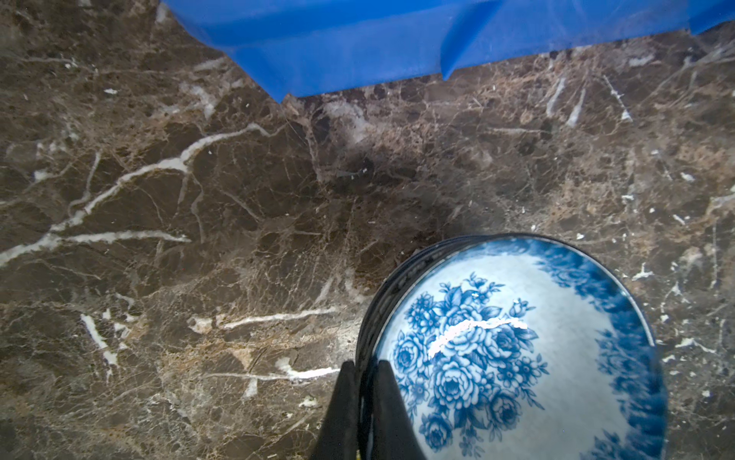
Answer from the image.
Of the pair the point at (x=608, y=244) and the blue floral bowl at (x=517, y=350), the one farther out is the point at (x=608, y=244).
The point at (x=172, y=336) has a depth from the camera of 18.1 cm.
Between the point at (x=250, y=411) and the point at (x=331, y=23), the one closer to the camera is the point at (x=331, y=23).
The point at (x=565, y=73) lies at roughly 16.6 cm from the camera.
